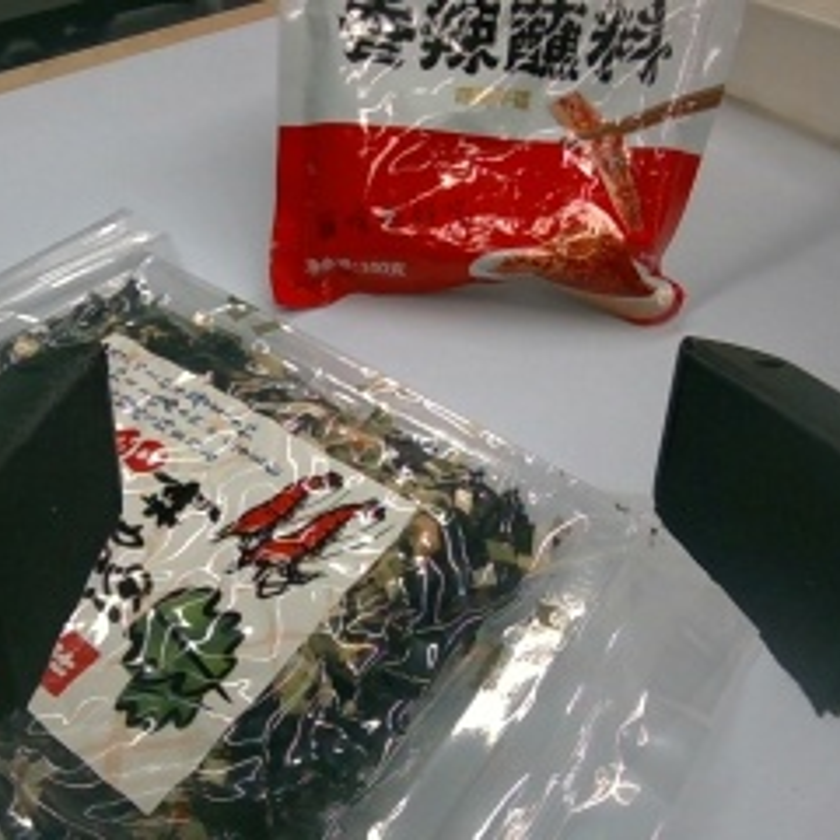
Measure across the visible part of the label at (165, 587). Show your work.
Physical span ≈ 10.0 cm
Edges: (71, 747), (264, 421)
Span in the image = sqrt((264 - 71)^2 + (747 - 421)^2) = 379 px
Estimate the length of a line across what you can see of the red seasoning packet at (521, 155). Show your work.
Physical span ≈ 14.5 cm
Edges: (283, 146), (699, 163)
Span in the image = sqrt((699 - 283)^2 + (163 - 146)^2) = 416 px
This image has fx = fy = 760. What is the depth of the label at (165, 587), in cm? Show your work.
Distance = focal length * physical span / span in the image = 760 * 10.0 / 379 = 20.1 cm
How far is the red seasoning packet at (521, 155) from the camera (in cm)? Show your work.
Distance = focal length * physical span / span in the image = 760 * 14.5 / 416 = 26.5 cm
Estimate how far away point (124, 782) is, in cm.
15.3
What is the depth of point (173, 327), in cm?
25.8
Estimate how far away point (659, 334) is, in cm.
27.3
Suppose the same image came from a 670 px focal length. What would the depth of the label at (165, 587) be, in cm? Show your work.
Distance = focal length * physical span / span in the image = 670 * 10.0 / 379 = 17.7 cm
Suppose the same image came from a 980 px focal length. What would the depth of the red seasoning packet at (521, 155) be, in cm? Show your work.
Distance = focal length * physical span / span in the image = 980 * 14.5 / 416 = 34.2 cm
